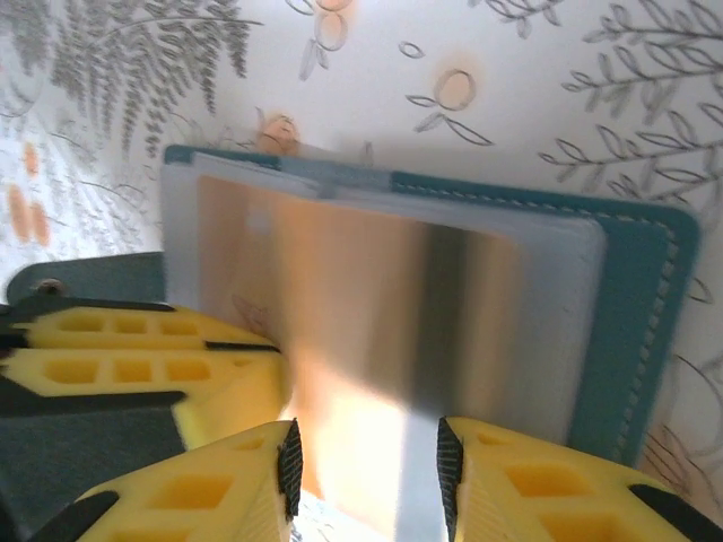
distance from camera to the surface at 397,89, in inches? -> 4.0 in.
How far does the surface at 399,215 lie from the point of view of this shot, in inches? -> 3.6 in.
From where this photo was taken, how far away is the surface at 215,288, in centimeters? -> 14.7 cm.
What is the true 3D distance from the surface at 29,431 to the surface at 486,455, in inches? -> 3.2 in.
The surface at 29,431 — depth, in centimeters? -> 7.8 cm.
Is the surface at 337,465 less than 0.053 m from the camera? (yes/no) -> No.
